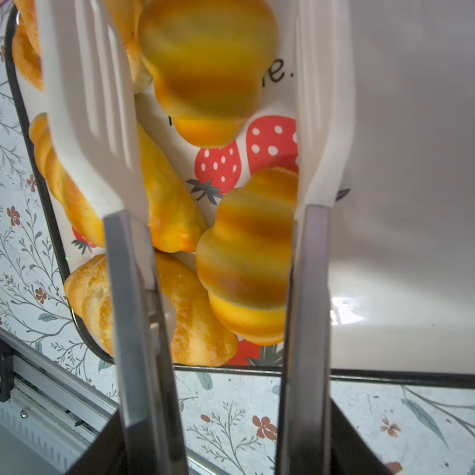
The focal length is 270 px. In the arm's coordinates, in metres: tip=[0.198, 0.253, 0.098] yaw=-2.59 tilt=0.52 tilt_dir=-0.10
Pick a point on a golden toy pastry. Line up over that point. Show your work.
Golden toy pastry: at (246, 246)
Spot straight below the gripper: (259, 329)
Error right in the image ≈ -0.006 m
Error up in the image ≈ 0.039 m
Image right, in the arm's axes = (cos(yaw), sin(yaw)) = (cos(-2.59), sin(-2.59)) = (-0.852, -0.524)
Image up, in the arm's axes = (-sin(yaw), cos(yaw)) = (0.524, -0.852)
Move = error right × image right + error up × image up = -0.006 × (-0.852, -0.524) + 0.039 × (0.524, -0.852) = (0.026, -0.030) m
Target = tip + move = (0.198, 0.253) + (0.026, -0.030) = (0.224, 0.223) m
Distance to move = √(0.026² + (-0.030)²) = 0.040 m
Lined up before the move (within 0.02 m)? 0.040 ≥ 0.02, so no
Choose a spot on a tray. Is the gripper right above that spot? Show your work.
Tray: at (455, 299)
Spot straight below the gripper: (259, 329)
Error right in the image ≈ 0.087 m
Error up in the image ≈ 0.013 m
Image right, in the arm's axes = (cos(yaw), sin(yaw)) = (cos(-2.59), sin(-2.59)) = (-0.852, -0.524)
Image up, in the arm's axes = (-sin(yaw), cos(yaw)) = (0.524, -0.852)
Move = error right × image right + error up × image up = 0.087 × (-0.852, -0.524) + 0.013 × (0.524, -0.852) = (-0.067, -0.057) m
Target = tip + move = (0.198, 0.253) + (-0.067, -0.057) = (0.131, 0.196) m
Distance to move = √((-0.067)² + (-0.057)²) = 0.088 m
Lined up (within 0.02 m)? 0.088 ≥ 0.02, so no
